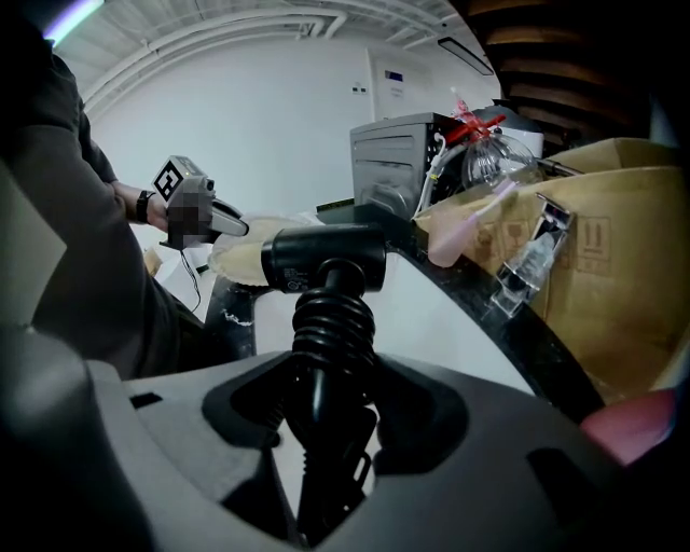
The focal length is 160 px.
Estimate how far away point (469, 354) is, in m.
0.16
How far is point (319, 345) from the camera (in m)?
0.10
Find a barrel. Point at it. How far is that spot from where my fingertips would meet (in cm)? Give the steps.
Where the fingertips would meet: at (326, 351), depth ≈ 10.7 cm
Barrel: at (325, 258), depth ≈ 13.5 cm
Forward = object depth - fingertip depth = 13.5 - 10.7 = 2.8 cm
Right of the fingertips ≈ -0.3 cm
Down from the fingertips ≈ -6.8 cm
Straight-line distance = sqrt(forward^2 + right^2 + down^2) = sqrt(2.8^2 + (-0.3)^2 + (-6.8)^2) = 7.4 cm
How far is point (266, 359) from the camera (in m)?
0.09
